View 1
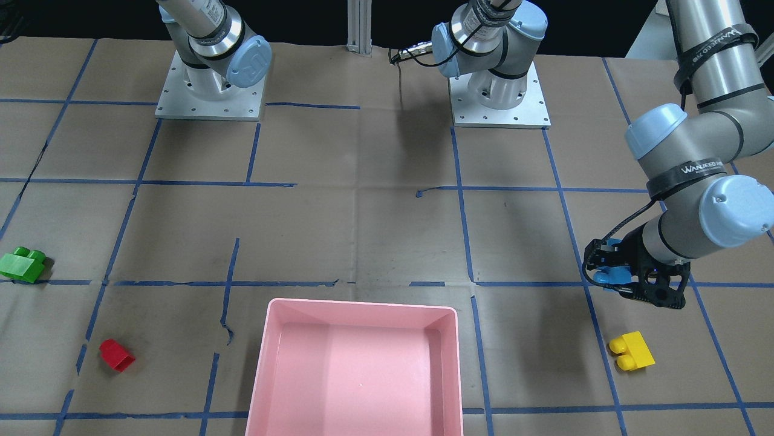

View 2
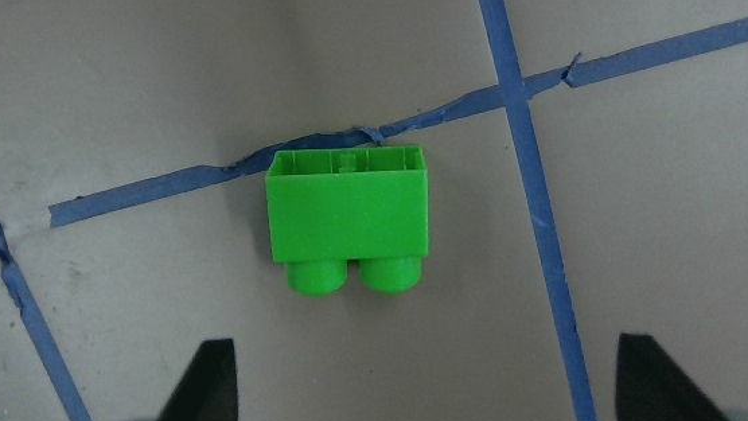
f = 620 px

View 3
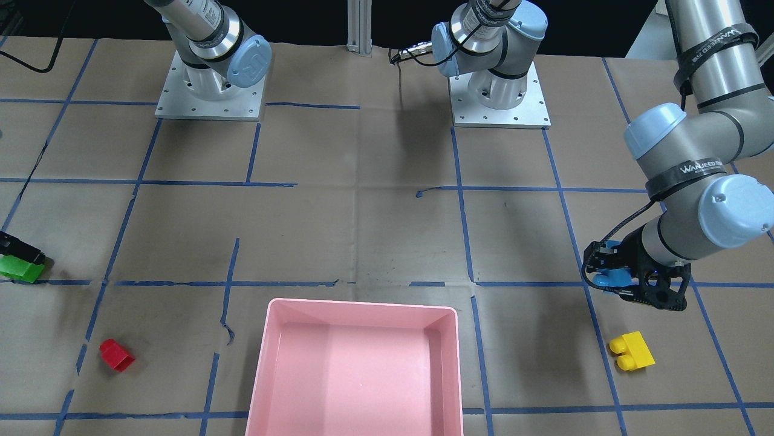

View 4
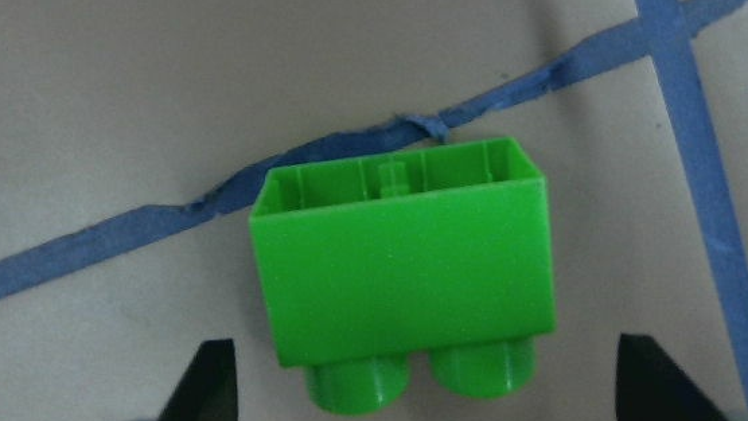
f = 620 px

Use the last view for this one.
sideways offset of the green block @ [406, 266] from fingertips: left 0.006 m
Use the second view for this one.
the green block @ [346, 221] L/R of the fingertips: left
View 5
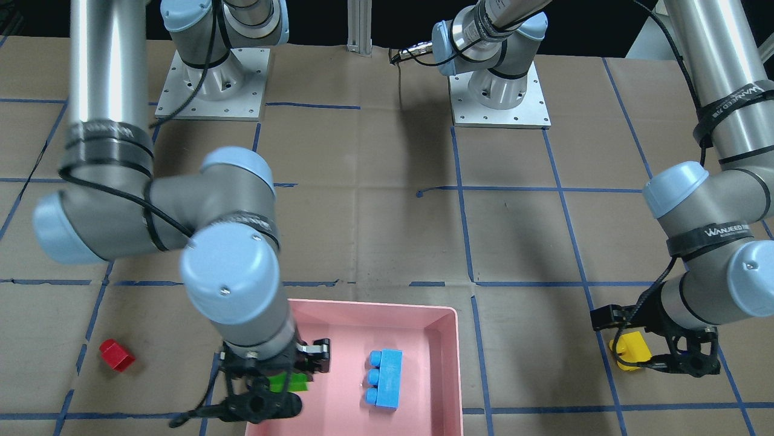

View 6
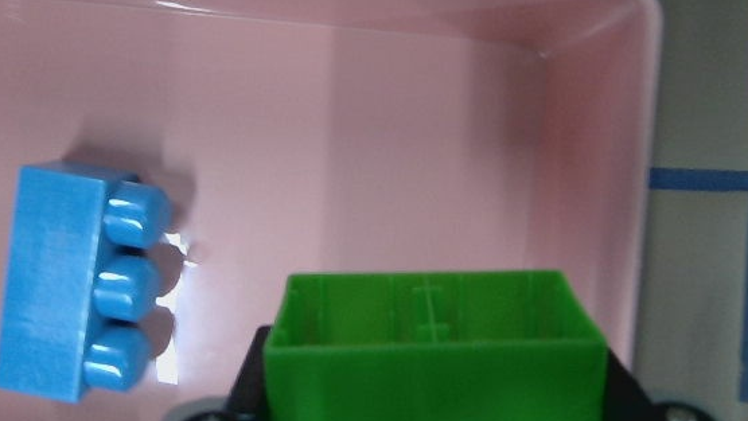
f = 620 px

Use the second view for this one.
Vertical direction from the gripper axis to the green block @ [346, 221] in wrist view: up
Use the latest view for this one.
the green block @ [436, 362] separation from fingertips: 0.043 m
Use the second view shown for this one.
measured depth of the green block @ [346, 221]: 0.244 m
